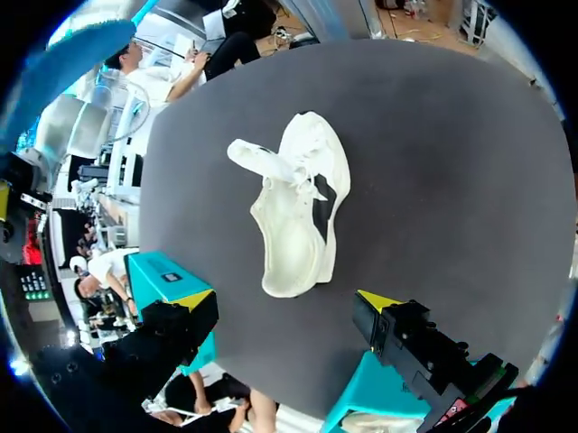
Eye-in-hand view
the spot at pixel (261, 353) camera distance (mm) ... 395
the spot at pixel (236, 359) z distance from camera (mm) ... 444
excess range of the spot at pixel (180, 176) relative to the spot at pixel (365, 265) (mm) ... 254
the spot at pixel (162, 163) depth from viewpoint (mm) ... 620
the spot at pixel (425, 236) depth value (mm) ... 236
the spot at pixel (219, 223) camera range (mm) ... 444
